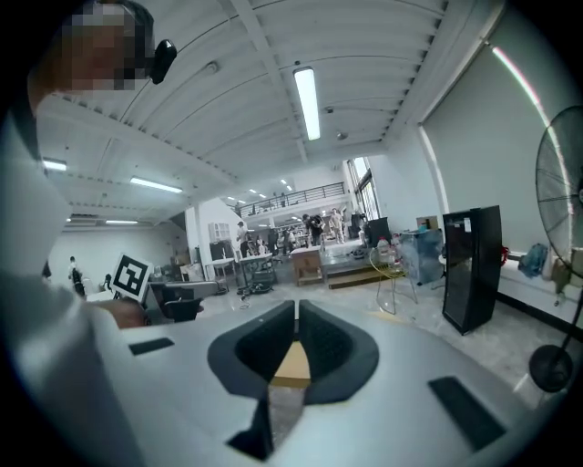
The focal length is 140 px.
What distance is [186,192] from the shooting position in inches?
129.70

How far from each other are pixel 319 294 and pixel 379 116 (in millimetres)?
3445

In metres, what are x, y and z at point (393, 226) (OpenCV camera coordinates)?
(2.677, -0.146, 3.284)

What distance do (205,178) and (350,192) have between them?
577.0 centimetres

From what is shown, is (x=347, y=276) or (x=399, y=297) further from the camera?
(x=347, y=276)

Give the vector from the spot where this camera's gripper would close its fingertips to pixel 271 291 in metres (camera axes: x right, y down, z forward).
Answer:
(-0.524, 1.260, 2.756)

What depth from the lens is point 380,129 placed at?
7.280ft

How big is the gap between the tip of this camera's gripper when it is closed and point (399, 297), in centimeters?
224.9

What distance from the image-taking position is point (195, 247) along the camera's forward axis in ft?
13.462

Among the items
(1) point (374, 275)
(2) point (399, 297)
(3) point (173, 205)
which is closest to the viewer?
(2) point (399, 297)

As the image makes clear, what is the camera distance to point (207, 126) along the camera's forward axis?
151.5 centimetres

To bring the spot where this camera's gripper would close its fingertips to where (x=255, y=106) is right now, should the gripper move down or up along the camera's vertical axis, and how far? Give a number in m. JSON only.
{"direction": "up", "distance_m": 1.760}

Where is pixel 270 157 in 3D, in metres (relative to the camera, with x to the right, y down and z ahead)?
(-0.583, -1.681, 2.836)

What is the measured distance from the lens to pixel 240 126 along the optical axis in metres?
1.736

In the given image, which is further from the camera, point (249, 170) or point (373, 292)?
point (249, 170)

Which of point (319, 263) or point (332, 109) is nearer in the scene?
point (332, 109)

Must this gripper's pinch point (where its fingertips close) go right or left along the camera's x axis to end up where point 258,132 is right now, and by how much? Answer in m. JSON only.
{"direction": "left", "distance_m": 0.632}

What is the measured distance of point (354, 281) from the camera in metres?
2.349

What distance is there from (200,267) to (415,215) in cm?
574.6

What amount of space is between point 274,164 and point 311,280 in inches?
113.84

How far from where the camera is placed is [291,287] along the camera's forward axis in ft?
9.550

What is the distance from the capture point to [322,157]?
296.4 cm

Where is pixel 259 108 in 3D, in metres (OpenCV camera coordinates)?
(-0.508, -1.711, 1.477)

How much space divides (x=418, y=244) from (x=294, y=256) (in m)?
2.251

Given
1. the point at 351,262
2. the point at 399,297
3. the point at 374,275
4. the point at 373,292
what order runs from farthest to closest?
the point at 351,262
the point at 374,275
the point at 373,292
the point at 399,297

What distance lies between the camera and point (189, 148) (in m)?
1.812

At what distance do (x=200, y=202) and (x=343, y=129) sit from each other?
423.9 cm
